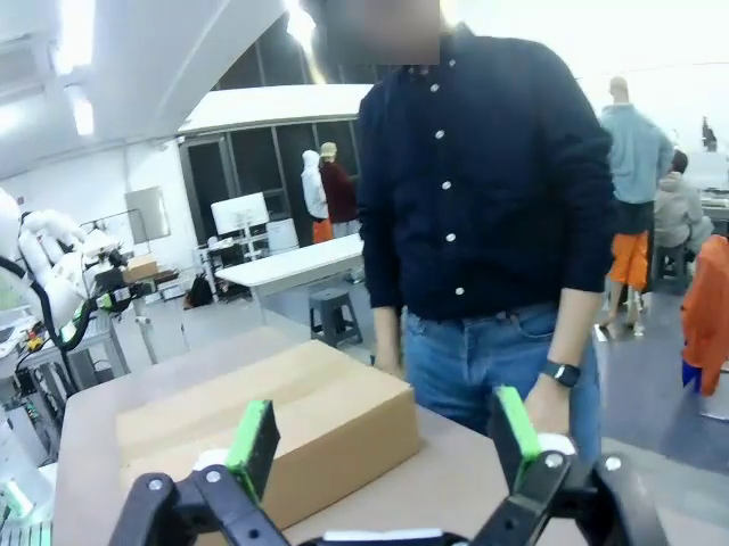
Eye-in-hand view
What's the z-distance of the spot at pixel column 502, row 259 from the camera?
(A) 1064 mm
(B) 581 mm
B
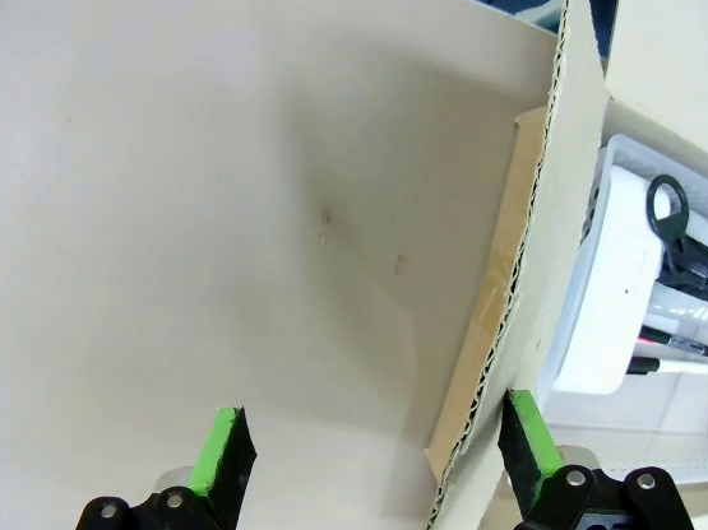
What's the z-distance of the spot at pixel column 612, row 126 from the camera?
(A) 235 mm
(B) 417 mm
A
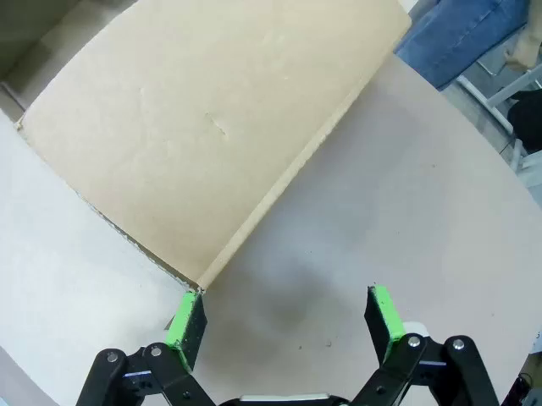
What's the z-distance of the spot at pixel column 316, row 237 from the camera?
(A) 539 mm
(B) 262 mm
B
